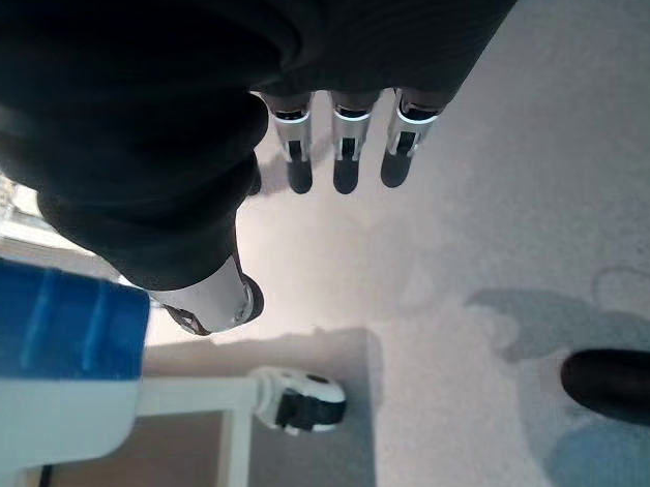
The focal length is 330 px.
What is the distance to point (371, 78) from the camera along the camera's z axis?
0.240 feet

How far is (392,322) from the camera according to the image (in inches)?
20.39

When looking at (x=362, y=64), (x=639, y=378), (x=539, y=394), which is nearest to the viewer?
(x=362, y=64)

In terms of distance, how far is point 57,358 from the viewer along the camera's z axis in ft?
0.518

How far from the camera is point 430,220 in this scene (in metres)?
0.530

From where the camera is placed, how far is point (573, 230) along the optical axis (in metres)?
0.417

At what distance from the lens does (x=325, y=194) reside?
0.702 meters

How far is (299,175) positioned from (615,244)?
412mm

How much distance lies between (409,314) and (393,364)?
0.079 meters

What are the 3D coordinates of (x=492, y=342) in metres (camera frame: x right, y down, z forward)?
(0.216, 0.129, 0.432)

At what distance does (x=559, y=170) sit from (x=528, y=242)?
0.101 meters

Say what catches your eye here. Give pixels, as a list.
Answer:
- caster (303,401)

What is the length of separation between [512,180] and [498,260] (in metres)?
0.115

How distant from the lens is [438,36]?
0.067m

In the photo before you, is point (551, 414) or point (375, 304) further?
point (375, 304)

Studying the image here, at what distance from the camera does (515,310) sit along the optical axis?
0.427m

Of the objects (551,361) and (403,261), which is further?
(403,261)

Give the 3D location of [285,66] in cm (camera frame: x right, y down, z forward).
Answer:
(-0.7, -3.1, 5.9)
